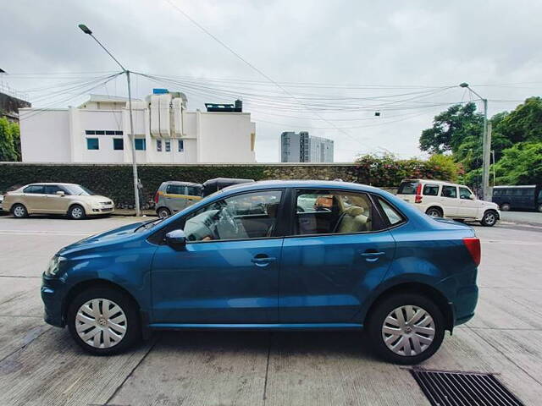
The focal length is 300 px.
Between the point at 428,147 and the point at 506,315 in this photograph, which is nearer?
the point at 506,315

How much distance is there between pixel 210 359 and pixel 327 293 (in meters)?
1.22

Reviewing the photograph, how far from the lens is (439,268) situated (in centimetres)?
267

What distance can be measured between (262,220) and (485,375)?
7.72 ft

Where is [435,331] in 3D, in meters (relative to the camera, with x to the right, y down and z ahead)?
(1.46, 1.14, 2.68)

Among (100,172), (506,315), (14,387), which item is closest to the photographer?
(14,387)

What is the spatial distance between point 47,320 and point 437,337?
3.56m

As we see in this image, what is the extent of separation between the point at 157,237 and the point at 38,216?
46.9 ft

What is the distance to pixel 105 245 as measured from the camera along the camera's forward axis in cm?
275

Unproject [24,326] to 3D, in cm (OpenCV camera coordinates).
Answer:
(-272, 137, 332)

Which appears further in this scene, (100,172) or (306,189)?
(100,172)

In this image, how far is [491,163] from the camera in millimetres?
40812

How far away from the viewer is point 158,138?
28.4 meters

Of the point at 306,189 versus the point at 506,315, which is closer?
the point at 306,189

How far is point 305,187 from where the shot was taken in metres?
2.94

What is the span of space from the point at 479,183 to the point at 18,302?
140ft

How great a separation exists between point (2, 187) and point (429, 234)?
2146 cm

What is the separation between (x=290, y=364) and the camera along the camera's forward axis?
269 centimetres

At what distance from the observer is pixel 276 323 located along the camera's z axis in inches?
106

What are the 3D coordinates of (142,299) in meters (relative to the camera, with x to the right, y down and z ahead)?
(-1.14, 0.86, 2.69)

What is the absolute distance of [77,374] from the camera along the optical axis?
8.30 feet

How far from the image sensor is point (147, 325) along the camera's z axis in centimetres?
273

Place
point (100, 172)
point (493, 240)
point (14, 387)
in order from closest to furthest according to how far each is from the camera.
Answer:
point (14, 387) < point (493, 240) < point (100, 172)
